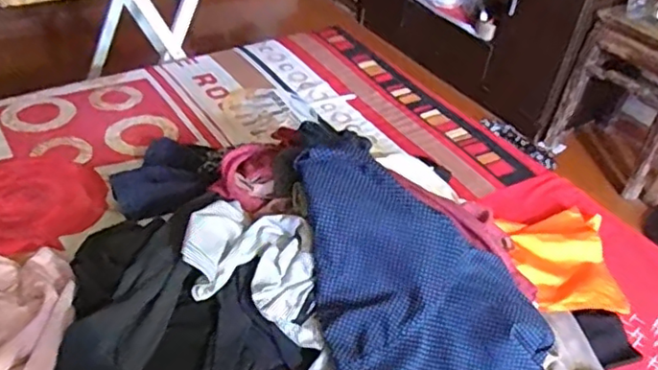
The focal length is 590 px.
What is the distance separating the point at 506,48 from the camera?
2.460 meters

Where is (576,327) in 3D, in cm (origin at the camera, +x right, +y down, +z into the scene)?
(39.6, 23.0, 91.7)

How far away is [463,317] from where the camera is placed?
77.5cm

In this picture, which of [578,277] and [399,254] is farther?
[578,277]

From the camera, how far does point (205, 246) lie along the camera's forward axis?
0.844m

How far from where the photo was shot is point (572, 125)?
2.546m

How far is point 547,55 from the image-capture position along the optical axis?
2262 mm

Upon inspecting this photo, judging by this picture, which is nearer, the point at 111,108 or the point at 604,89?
the point at 111,108

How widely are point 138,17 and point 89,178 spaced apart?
3.223 ft

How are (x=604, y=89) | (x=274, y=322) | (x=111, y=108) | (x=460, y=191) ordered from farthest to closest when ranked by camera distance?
(x=604, y=89) → (x=111, y=108) → (x=460, y=191) → (x=274, y=322)

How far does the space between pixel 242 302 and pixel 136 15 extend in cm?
140.2

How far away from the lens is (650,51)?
6.607 ft

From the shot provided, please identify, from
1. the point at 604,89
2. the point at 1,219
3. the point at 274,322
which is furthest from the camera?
the point at 604,89

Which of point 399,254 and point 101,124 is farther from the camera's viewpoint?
point 101,124

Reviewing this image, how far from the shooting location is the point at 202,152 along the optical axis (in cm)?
117.3

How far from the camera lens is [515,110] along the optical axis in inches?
96.59

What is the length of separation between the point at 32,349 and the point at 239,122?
72.5cm

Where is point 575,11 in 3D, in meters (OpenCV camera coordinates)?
(0.842, -0.578, 2.107)

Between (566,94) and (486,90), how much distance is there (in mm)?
446

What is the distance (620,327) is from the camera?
3.051 ft

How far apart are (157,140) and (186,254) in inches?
18.23

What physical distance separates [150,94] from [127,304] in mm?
717

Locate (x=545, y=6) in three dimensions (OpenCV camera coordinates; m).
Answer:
(0.780, -0.630, 2.223)
